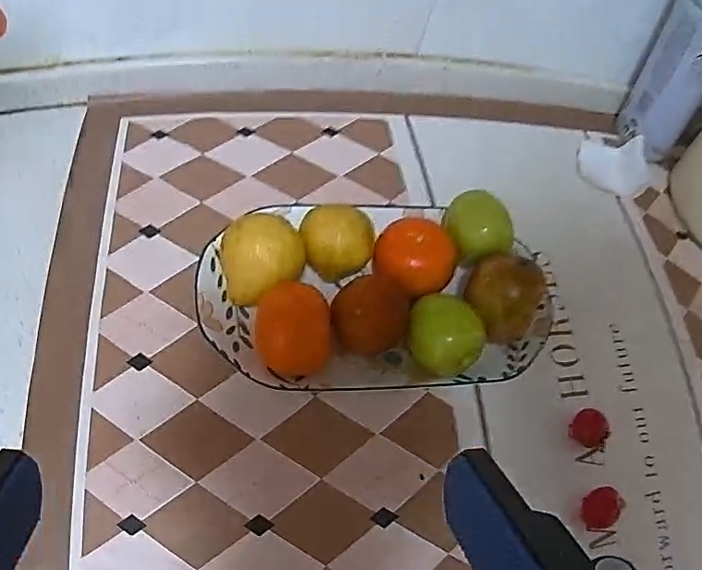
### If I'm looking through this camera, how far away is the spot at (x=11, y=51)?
Maybe 18.2 inches.

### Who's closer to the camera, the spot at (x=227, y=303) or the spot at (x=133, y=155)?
The spot at (x=227, y=303), I think.

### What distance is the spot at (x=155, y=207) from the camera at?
18.3 inches.

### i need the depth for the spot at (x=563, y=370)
The depth is 17.5 inches.

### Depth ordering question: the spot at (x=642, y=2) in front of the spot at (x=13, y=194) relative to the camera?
no

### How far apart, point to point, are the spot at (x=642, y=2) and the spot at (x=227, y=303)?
The distance is about 21.8 inches.

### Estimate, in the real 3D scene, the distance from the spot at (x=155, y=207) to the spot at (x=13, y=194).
I get 5.6 inches.

